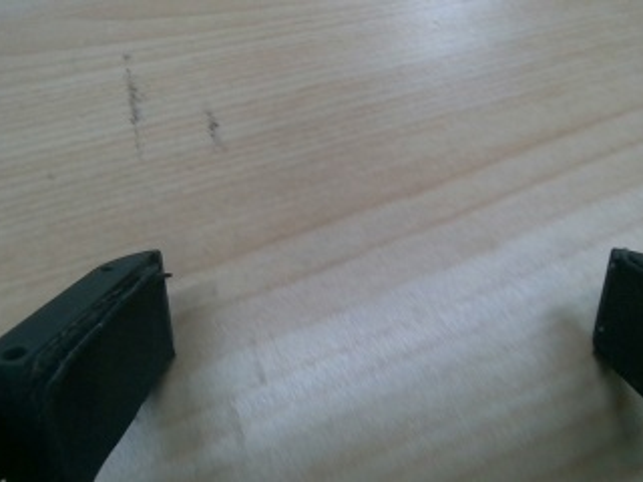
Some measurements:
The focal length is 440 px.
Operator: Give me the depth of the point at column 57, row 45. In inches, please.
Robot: 5.5 inches
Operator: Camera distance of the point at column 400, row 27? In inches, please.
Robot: 5.4 inches
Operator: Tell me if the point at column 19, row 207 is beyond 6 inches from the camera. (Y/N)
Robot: N
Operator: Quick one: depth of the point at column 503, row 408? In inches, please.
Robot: 3.4 inches
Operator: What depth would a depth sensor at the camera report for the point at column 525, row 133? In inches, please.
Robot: 4.6 inches
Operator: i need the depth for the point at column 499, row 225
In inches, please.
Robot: 4.2 inches
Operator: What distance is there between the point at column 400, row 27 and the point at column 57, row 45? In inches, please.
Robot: 4.3 inches
